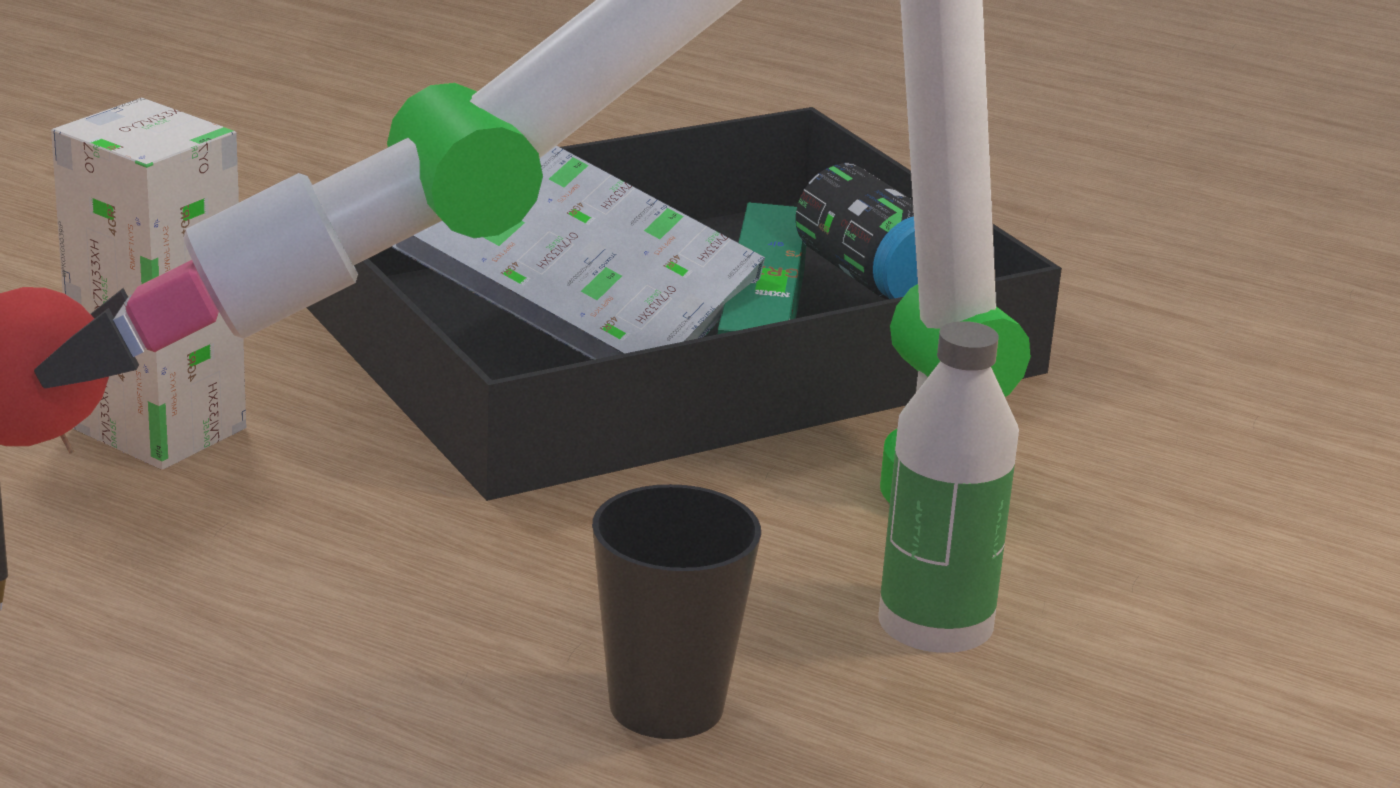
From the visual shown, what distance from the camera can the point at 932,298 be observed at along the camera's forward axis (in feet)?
4.58

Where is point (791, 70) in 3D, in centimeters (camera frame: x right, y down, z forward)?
(7.6, -27.0, 210.0)

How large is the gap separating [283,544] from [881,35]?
973 mm

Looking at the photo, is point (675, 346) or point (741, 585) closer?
point (741, 585)

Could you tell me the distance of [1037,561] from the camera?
4.649ft

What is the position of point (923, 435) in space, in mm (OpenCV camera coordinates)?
(114, 21, 1280)

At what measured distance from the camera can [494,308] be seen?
166.1cm

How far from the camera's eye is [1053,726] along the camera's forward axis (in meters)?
1.27

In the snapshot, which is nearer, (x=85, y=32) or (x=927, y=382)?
(x=927, y=382)

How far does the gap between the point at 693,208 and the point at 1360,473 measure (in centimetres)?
52.1

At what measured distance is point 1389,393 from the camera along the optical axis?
5.340 ft

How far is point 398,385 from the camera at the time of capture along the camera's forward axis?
5.027 feet

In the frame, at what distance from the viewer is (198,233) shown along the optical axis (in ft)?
3.85

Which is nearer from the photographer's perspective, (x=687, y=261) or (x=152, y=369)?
(x=152, y=369)

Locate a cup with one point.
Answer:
(672, 608)

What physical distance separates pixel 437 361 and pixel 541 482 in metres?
0.09

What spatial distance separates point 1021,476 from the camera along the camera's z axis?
4.932ft

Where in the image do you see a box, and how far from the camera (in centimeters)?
[134,239], 139.4 centimeters

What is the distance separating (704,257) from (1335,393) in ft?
1.37
